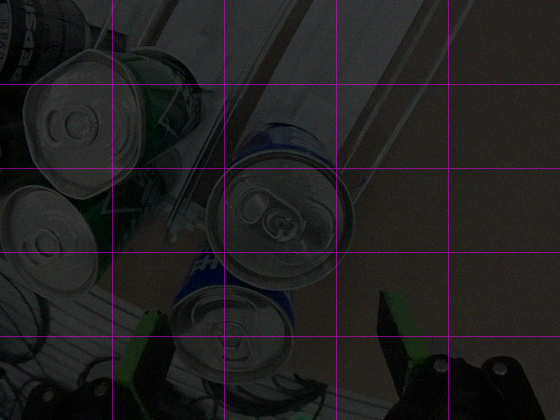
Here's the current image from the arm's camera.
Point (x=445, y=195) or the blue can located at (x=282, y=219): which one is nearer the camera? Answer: The blue can located at (x=282, y=219), I think.
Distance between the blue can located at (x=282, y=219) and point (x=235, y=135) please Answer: I get 13.8 cm.
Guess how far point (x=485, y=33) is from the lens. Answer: Around 22.8 cm.
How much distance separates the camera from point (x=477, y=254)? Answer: It's 28.9 cm away.
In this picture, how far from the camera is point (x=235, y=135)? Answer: Point (x=235, y=135) sits about 24.8 cm away.
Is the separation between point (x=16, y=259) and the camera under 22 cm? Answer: yes
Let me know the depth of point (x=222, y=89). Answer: 23.6 cm or so.
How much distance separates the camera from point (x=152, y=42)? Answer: Roughly 22.6 cm from the viewpoint.
